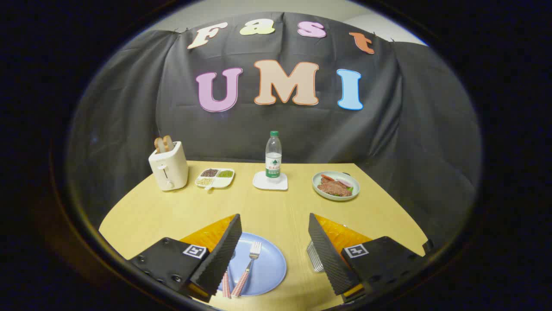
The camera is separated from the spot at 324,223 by 11.2 centimeters.
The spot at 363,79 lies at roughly 56.3 centimeters from the camera.
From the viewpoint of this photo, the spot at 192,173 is 57.1 centimeters away.
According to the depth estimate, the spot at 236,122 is 70.3 centimeters from the camera.
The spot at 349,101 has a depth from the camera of 63.4 centimeters.
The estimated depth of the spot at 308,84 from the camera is 60.6 centimeters.
